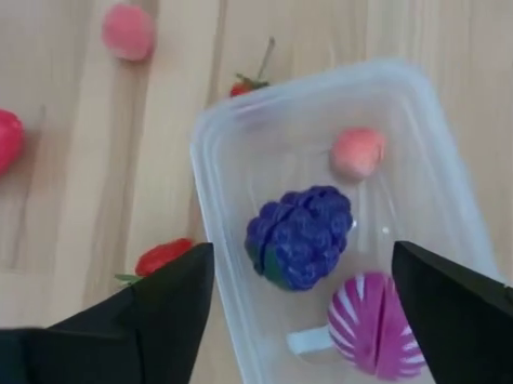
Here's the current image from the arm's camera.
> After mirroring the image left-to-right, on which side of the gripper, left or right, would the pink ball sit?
right
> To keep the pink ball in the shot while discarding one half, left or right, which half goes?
right
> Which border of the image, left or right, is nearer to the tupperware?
right
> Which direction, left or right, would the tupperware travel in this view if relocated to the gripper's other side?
left
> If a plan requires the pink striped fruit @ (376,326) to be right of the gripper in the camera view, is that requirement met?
yes
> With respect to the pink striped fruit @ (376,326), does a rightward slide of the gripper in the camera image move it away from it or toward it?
toward it
